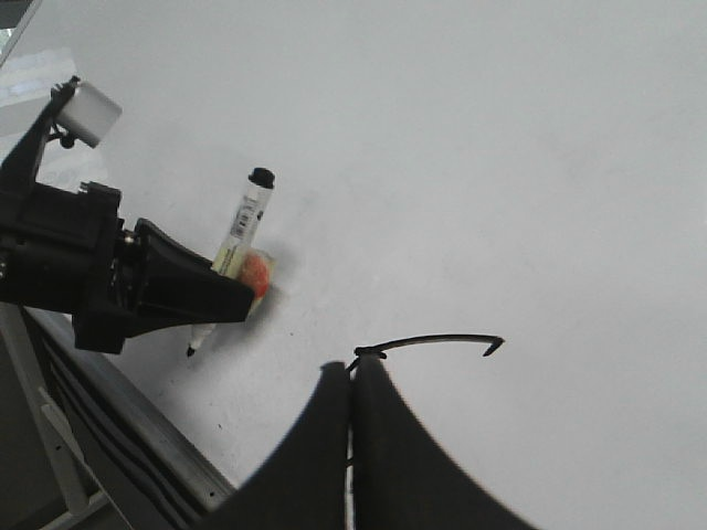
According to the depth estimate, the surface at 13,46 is 28.1 inches from the camera.
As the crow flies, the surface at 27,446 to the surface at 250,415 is 36.7 inches.
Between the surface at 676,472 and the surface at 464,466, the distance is 3.6 inches.
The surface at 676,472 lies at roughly 8.8 inches from the camera.
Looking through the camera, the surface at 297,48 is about 16.9 inches away.
